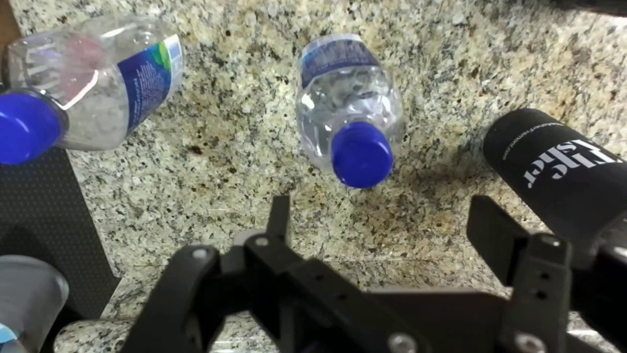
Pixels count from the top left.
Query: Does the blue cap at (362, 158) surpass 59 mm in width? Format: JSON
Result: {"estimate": false}
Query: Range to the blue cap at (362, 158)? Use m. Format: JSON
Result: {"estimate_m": 0.176}
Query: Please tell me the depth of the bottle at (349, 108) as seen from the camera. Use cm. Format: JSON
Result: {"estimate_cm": 19.8}
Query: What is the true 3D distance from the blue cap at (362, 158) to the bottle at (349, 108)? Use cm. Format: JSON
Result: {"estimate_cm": 3.7}
